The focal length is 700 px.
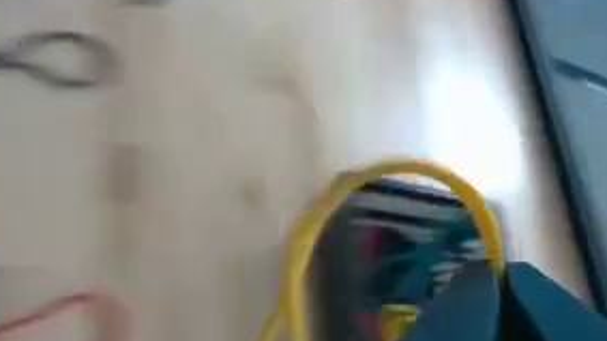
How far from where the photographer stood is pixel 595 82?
8.070 ft

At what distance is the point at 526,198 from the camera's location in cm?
51.6

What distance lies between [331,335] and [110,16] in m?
0.197

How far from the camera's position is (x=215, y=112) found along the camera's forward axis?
1.290ft

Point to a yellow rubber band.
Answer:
(391, 189)

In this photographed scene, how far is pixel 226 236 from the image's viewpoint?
0.365 meters

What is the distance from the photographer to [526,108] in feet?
1.861

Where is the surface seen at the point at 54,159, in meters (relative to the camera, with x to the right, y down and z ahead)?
(-0.107, -0.004, 0.336)

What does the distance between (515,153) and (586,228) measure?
0.082m

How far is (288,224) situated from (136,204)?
0.082 metres

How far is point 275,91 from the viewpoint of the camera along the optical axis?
424mm

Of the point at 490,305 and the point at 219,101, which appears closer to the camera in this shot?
the point at 490,305

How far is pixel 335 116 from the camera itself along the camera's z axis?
44.2 centimetres

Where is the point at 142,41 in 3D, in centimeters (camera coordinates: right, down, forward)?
(-8.1, -6.7, 38.8)

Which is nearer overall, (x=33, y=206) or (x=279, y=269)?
(x=33, y=206)

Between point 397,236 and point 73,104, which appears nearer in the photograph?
point 73,104

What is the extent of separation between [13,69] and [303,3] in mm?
190

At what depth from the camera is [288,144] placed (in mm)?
412
